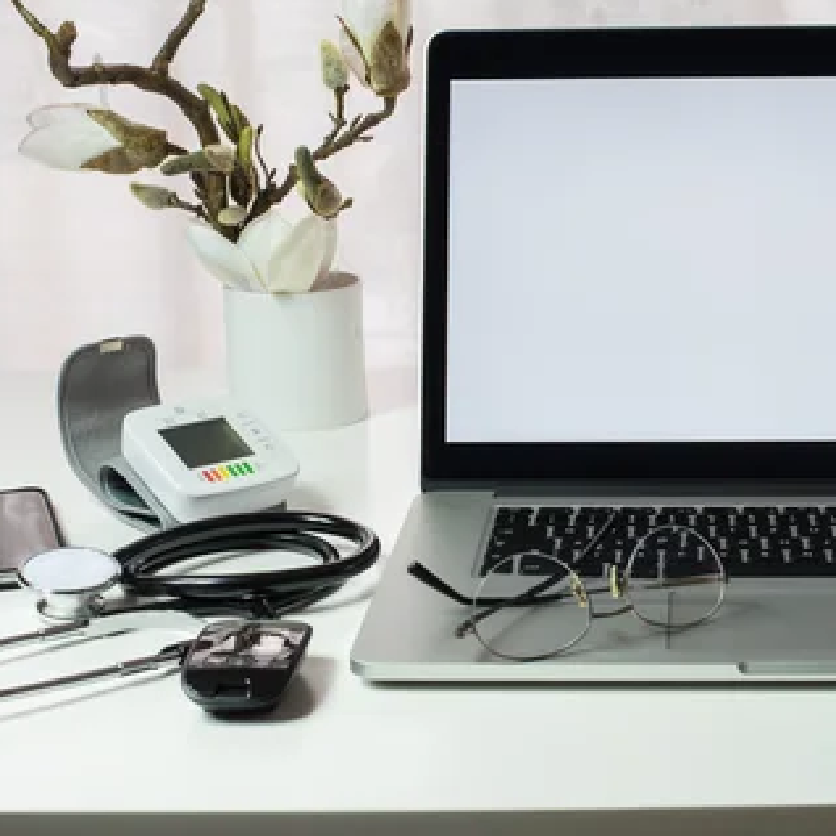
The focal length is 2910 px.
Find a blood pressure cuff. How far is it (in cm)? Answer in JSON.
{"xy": [103, 419], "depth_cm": 146.0}
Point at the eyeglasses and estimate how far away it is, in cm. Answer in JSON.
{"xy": [569, 605], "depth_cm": 122.8}
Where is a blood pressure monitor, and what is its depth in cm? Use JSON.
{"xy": [209, 458], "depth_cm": 137.4}
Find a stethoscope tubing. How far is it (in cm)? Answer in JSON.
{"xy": [151, 605], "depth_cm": 126.5}
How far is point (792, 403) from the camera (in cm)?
138.7
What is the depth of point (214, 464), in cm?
137.1
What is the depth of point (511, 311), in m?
1.403
